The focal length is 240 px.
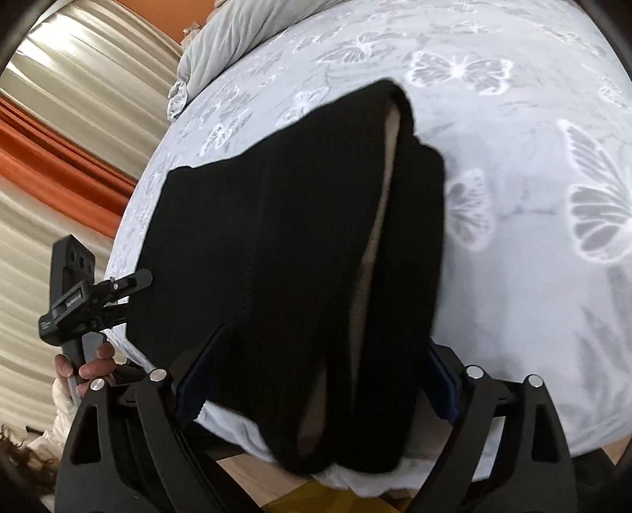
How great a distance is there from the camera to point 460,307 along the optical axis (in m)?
0.098

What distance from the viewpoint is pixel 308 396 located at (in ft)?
0.300

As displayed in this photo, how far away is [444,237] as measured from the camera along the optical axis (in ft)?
0.352

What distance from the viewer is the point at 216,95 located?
1.880ft

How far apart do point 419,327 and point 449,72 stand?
224mm

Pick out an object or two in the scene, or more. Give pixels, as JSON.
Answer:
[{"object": "pants", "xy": [284, 257]}]

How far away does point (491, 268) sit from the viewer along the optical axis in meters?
0.095

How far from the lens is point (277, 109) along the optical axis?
0.278 metres

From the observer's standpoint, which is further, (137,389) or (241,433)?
(241,433)

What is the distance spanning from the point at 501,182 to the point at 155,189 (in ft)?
2.130

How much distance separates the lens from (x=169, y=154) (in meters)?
0.563

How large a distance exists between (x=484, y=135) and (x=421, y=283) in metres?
0.115

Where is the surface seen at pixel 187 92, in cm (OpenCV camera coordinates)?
(-56.5, -73.6, 79.4)

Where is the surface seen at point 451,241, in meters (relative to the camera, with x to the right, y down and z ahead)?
(0.071, -0.008, 0.112)

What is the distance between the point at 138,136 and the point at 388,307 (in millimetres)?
1933

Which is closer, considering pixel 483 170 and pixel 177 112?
pixel 483 170

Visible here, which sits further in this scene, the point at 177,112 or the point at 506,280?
the point at 177,112

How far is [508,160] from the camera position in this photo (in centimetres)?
10.4
